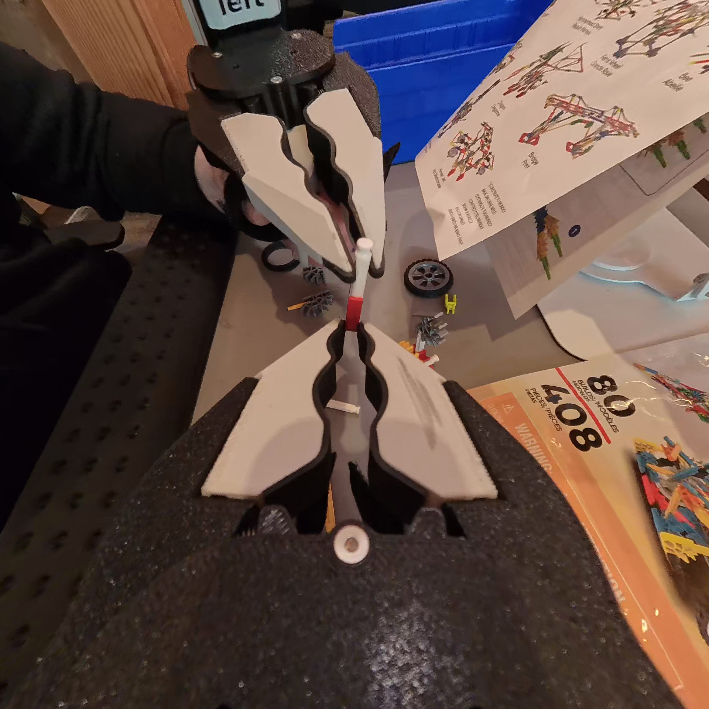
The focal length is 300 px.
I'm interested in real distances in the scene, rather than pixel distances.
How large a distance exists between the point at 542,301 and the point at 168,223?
0.400 m

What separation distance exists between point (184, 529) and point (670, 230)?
438mm

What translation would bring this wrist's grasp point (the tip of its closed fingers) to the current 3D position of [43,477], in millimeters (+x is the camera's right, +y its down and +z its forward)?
(-212, 98, 50)

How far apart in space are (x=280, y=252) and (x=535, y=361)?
274 millimetres

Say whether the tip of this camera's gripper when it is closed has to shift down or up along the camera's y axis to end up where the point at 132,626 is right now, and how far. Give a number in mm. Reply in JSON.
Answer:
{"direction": "down", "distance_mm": 53}

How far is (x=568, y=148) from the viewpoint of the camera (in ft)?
0.435

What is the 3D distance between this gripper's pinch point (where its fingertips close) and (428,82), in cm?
34.1

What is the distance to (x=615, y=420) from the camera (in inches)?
7.81

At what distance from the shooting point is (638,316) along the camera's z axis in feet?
0.801

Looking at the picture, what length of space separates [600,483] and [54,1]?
996mm

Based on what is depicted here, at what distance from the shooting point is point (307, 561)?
4.9cm

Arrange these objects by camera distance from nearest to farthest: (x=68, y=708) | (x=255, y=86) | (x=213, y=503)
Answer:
(x=68, y=708) → (x=213, y=503) → (x=255, y=86)

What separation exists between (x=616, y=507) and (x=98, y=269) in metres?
0.470

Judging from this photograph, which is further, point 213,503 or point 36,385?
point 36,385

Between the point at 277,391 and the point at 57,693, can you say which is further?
the point at 277,391

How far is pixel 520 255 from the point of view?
209 millimetres

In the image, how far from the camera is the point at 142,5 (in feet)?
1.678

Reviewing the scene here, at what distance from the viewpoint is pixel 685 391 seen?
0.207 meters

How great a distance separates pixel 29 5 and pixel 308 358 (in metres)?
3.086

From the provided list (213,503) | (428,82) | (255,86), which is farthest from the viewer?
(428,82)

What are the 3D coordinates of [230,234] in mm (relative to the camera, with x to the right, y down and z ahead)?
(-142, -138, 342)

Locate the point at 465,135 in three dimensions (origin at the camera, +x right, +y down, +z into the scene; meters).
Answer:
(0.069, -0.136, 0.184)

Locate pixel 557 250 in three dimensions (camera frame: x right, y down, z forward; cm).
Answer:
(12.5, -6.5, 18.4)

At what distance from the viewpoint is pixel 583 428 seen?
0.196 metres

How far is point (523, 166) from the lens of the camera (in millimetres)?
146

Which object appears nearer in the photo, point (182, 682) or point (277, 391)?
point (182, 682)

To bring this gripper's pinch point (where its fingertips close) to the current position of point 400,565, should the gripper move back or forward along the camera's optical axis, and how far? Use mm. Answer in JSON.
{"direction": "back", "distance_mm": 104}
